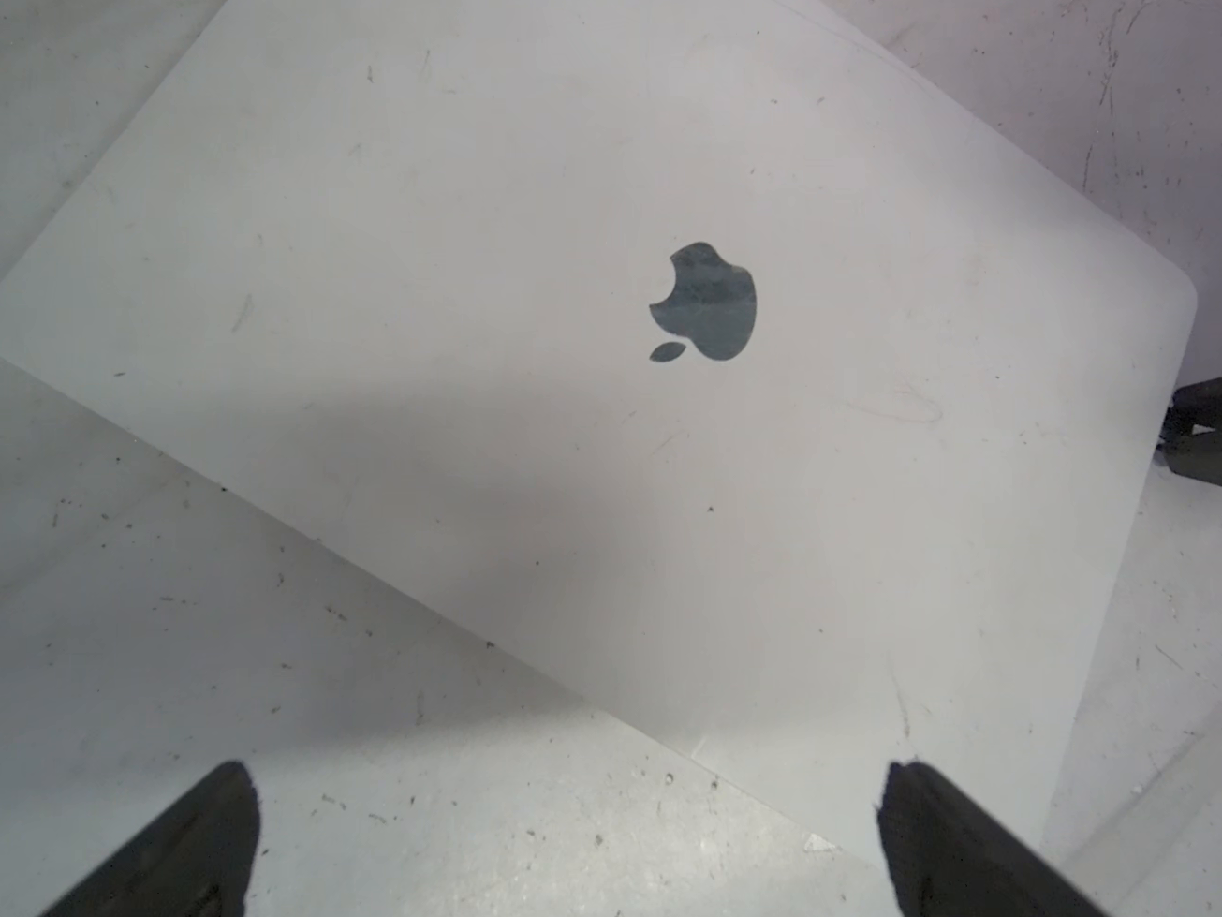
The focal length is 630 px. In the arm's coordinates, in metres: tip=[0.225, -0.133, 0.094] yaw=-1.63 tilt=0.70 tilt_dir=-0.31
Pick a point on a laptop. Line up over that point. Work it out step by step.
Laptop: pixel (475, 182)
Where the gripper would land: (524, 706)
Offset right in the image ≈ -0.016 m
Offset up in the image ≈ 0.134 m
Image right, in the arm's axes = (cos(yaw), sin(yaw)) = (cos(-1.63), sin(-1.63)) = (-0.059, -0.998)
Image up, in the arm's axes = (-sin(yaw), cos(yaw)) = (0.998, -0.059)
Move = offset right × image right + offset up × image up = -0.016 × (-0.059, -0.998) + 0.134 × (0.998, -0.059) = (0.135, 0.008) m
Goal = tip + move = (0.225, -0.133) + (0.135, 0.008) = (0.360, -0.125) m
Distance to move = √(0.135² + 0.008²) = 0.135 m
Lined up before moving (within 0.02 m)? 0.135 ≥ 0.02, so no
